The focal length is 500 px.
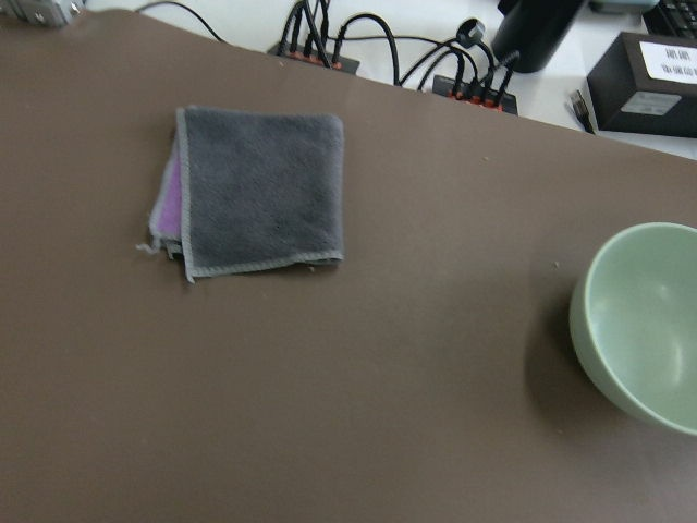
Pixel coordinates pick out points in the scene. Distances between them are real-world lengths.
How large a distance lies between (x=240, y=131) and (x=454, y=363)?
222mm

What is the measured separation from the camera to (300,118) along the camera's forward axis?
375 mm

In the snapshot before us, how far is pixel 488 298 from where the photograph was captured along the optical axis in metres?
0.354

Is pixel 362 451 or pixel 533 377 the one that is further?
pixel 533 377

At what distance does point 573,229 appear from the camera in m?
0.383

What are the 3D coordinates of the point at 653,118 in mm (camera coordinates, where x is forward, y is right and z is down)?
(519, 314, -147)

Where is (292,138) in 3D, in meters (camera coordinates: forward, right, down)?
(0.368, -0.042, -0.088)

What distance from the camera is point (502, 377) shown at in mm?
335

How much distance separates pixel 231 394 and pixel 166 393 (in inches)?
1.52

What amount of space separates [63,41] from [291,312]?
27.3 cm

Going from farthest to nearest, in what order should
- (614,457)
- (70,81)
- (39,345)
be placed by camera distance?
(70,81), (614,457), (39,345)

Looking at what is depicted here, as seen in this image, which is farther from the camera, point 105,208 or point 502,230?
point 502,230

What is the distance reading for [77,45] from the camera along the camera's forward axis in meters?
0.383

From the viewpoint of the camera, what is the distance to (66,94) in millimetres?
366

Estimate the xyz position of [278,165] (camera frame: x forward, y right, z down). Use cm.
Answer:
(35.9, -5.1, -6.8)

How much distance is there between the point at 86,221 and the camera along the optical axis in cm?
33.4

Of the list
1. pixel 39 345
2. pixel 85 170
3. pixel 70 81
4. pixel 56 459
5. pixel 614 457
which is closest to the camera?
pixel 56 459

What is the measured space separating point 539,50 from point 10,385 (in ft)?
1.796

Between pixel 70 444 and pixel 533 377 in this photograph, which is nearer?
pixel 70 444

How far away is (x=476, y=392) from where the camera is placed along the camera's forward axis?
329 millimetres

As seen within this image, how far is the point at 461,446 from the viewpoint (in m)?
0.316

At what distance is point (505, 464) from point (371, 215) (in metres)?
0.187

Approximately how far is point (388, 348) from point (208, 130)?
0.655ft
